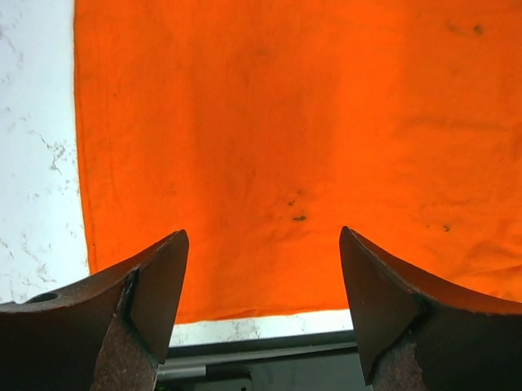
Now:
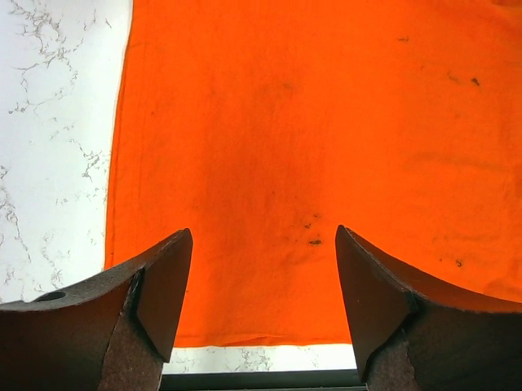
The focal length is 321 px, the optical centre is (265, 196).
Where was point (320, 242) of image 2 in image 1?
[305, 218]
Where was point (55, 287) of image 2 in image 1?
[42, 280]
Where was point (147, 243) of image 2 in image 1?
[127, 231]
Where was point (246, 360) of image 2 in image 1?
[237, 330]
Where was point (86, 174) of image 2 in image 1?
[53, 167]
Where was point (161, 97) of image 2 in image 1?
[122, 76]
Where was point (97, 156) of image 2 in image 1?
[62, 147]
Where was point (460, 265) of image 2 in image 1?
[447, 230]
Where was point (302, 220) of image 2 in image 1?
[285, 197]
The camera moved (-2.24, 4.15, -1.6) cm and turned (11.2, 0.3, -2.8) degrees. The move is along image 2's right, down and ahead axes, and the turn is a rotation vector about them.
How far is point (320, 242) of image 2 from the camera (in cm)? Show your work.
Match in image 1: (305, 218)
Lens distortion: small
Without the rotation = (305, 218) rotated by (-11.2, -0.3, 2.8) degrees = (302, 285)
Shift in y = 285 - 242 = 43 px
Pixels from centre = 285 - 196 = 89 px
Depth = (focal length * move down - pixels from centre * move ahead) / shift = (321 * 4.15 - 89 * (-1.6)) / 43 = (1332.15 - (-142.4)) / 43 = 1474.55 / 43 = 34.3 cm
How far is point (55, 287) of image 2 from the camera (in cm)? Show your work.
Match in image 1: (42, 280)
Lens distortion: small
Without the rotation = (42, 280) rotated by (-11.2, -0.3, 2.8) degrees = (18, 340)
Shift in y = 340 - 287 = 53 px
Pixels from centre = 340 - 196 = 144 px
Depth = (focal length * move down - pixels from centre * move ahead) / shift = (321 * 4.15 - 144 * (-1.6)) / 53 = (1332.15 - (-230.4)) / 53 = 1562.55 / 53 = 29.5 cm
